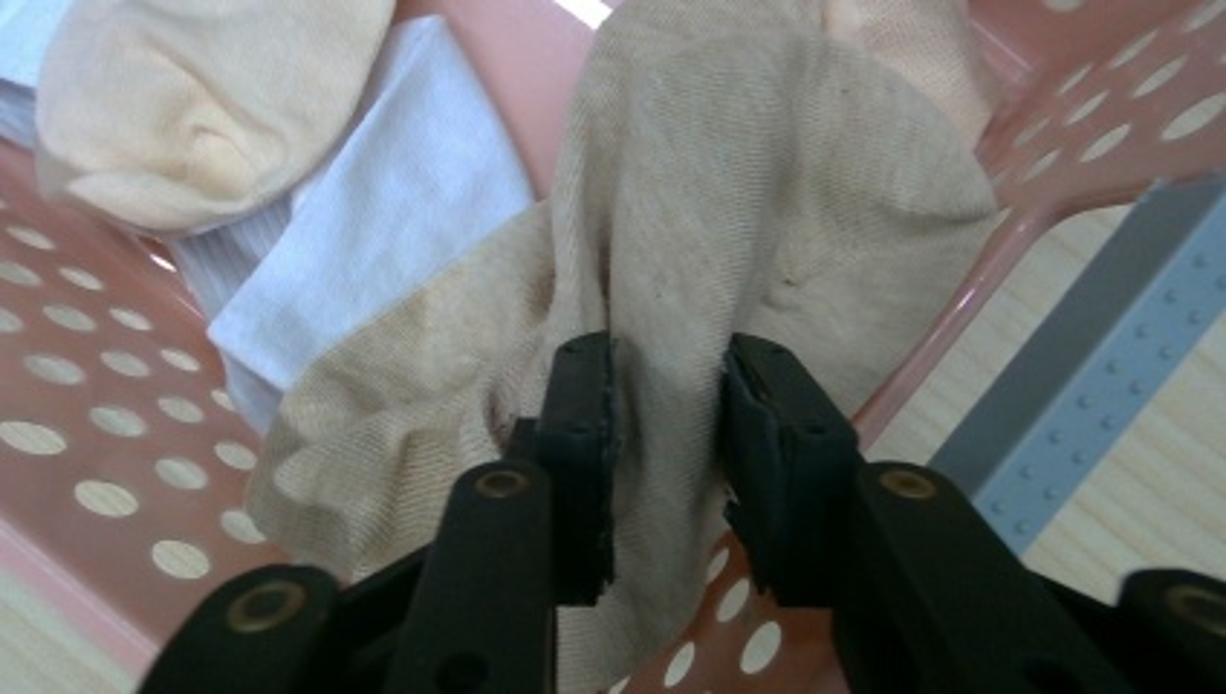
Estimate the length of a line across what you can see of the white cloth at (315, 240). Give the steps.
Physical span ≈ 8.2 cm
Edge pixels: (208, 332), (484, 98)
Span in pixels = √((484 − 208)² + (332 − 98)²) = 362 px
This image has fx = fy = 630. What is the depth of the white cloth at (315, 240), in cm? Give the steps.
Depth = focal length × physical span ÷ span in pixels = 630 × 8.2 ÷ 362 = 14.3 cm
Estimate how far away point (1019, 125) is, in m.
0.15
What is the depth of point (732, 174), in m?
0.10
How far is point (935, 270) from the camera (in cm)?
10.2
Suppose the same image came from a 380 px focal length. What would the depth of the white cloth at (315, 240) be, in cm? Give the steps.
Depth = focal length × physical span ÷ span in pixels = 380 × 8.2 ÷ 362 = 8.6 cm
